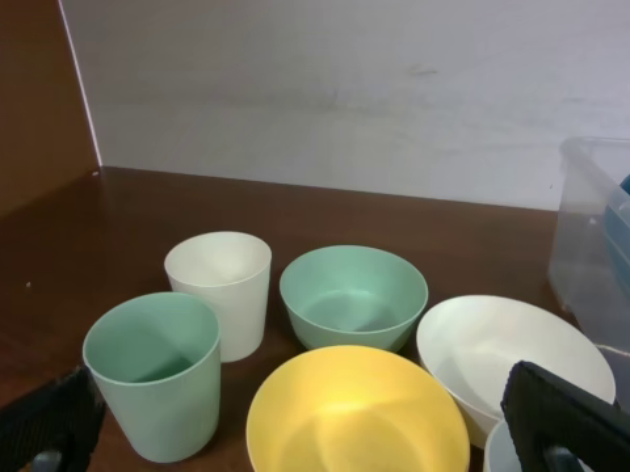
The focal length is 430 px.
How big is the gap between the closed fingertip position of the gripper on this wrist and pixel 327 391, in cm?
20.5

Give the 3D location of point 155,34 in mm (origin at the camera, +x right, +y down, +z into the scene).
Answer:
(-230, -290, 607)

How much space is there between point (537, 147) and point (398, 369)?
41.1 cm

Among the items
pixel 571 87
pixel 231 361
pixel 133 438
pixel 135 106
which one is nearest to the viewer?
pixel 133 438

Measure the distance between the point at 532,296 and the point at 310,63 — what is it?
1.303ft

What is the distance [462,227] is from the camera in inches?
21.18

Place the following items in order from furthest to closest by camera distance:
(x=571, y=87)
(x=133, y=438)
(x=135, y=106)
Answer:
(x=135, y=106)
(x=571, y=87)
(x=133, y=438)

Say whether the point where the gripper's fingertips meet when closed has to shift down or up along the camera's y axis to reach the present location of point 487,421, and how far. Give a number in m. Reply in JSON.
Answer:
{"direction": "down", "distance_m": 0.073}

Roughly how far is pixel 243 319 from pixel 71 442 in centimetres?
23.2

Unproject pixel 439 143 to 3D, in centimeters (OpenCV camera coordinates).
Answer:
(16.8, -12.5, 57.9)

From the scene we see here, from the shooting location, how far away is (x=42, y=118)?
61.3 cm

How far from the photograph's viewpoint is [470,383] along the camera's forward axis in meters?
0.32

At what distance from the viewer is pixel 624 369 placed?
0.966 feet

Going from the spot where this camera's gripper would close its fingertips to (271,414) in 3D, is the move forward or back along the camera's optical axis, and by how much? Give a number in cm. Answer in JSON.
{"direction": "forward", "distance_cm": 16.0}

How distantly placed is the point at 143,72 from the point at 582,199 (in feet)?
1.96

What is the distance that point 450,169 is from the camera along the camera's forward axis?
590 mm

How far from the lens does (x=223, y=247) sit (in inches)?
13.76

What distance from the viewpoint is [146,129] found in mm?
679

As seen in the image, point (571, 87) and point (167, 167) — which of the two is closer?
point (571, 87)

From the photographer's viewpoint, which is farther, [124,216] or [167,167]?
[167,167]

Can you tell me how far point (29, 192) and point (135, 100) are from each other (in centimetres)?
20.7

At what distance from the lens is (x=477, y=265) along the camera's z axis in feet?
1.51

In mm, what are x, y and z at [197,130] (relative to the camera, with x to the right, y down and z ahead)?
(-182, -164, 658)

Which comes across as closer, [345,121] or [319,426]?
[319,426]

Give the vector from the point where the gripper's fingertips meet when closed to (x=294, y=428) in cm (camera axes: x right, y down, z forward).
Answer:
(-1.1, 9.0, 17.8)

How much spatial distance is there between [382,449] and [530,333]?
0.15m

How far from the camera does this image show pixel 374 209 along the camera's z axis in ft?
1.92
